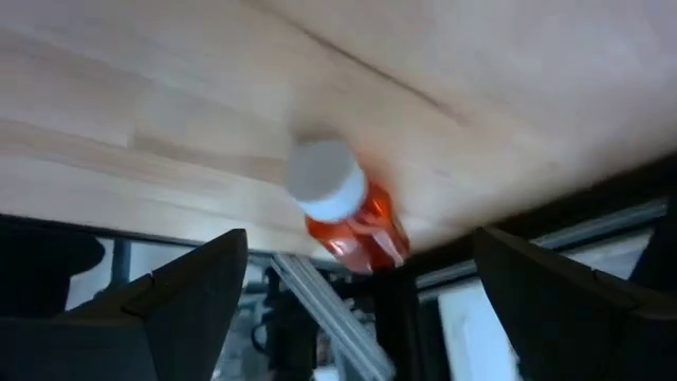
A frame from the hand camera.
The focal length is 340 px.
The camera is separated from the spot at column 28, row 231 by 20 centimetres.
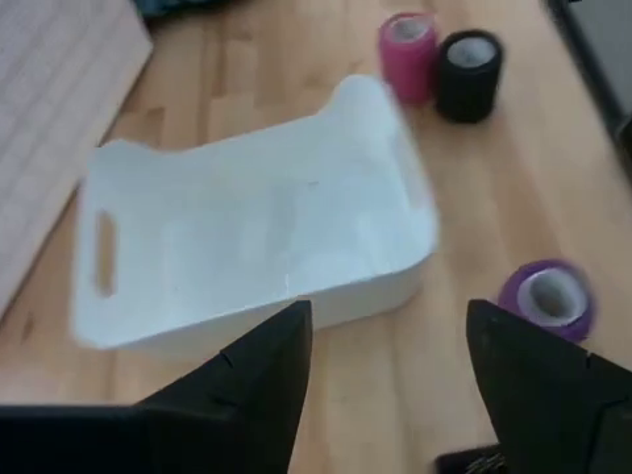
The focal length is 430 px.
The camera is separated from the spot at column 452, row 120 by 33 centimetres.
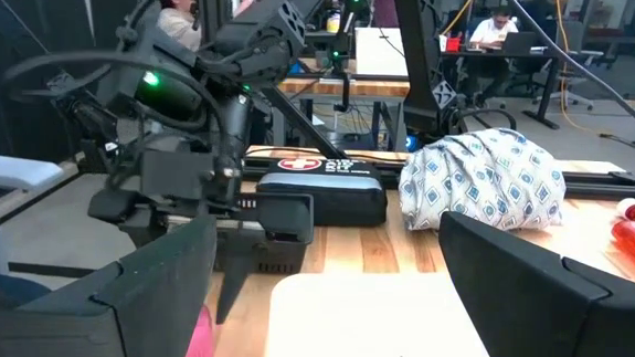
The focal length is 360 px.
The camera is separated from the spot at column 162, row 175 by 26 centimetres.
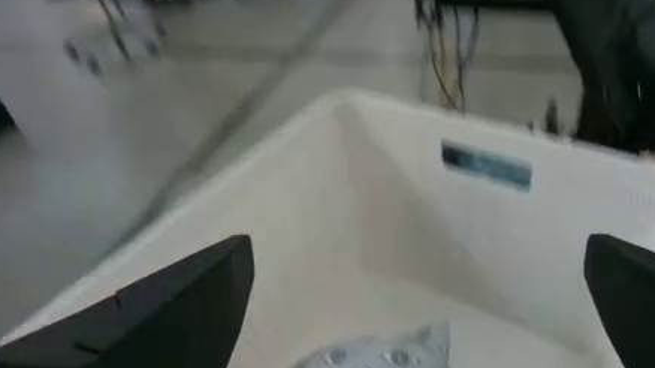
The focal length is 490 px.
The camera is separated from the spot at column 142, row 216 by 205 centimetres.
